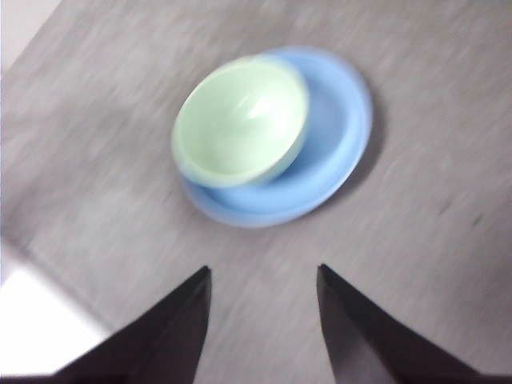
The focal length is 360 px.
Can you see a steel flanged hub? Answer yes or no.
No.

